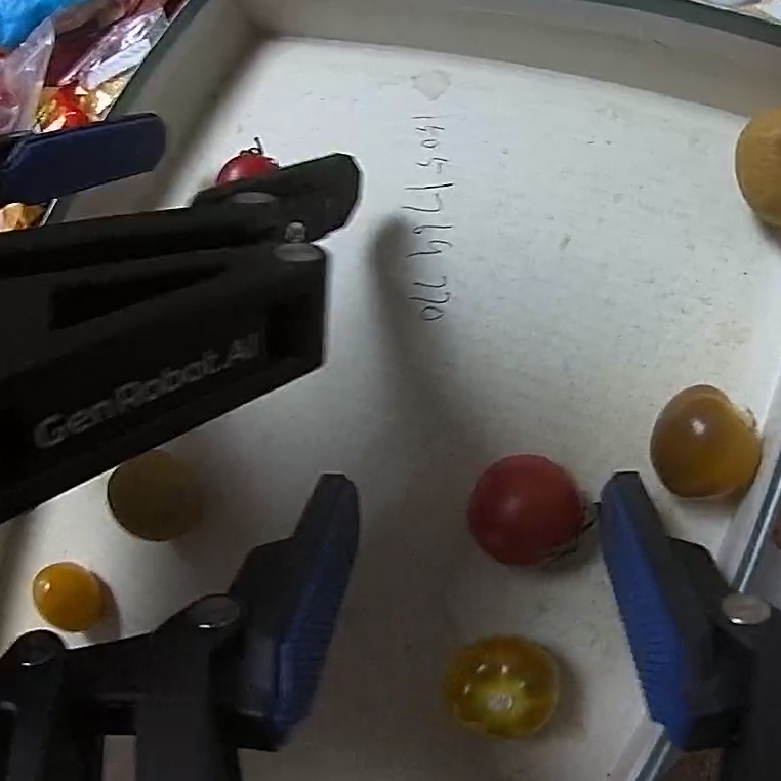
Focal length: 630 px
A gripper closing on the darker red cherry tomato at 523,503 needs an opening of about 2.3 cm.
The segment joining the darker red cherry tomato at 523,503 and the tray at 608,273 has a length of 6.0 cm.
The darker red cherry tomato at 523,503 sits 11.8 cm from the camera.
